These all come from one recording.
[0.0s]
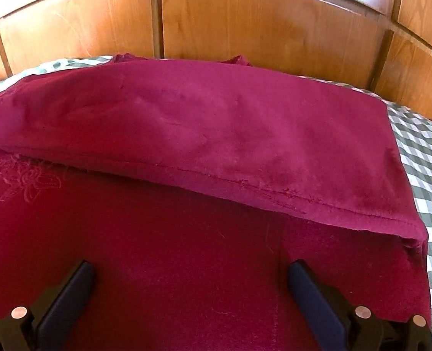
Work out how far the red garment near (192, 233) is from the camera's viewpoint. 11.8 cm
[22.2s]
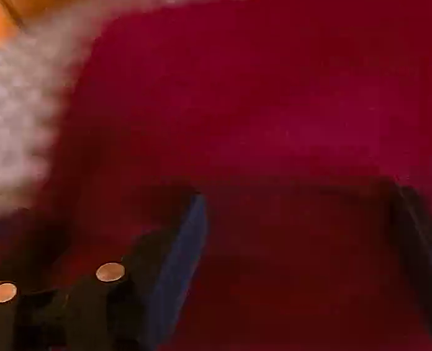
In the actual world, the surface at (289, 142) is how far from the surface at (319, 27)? 5.8 cm
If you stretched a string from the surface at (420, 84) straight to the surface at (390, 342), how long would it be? 8.8 cm
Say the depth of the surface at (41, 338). 7.1 cm
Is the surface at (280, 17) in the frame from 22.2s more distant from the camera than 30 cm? no
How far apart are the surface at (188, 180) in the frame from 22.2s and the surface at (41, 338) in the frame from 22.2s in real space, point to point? 7.5 cm
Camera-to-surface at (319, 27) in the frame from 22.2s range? 14.6 cm
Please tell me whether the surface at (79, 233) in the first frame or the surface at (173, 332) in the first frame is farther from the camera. the surface at (79, 233) in the first frame
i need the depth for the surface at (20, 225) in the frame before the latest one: 10.7 cm
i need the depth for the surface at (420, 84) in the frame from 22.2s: 11.7 cm
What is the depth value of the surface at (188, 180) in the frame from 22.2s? 13.0 cm
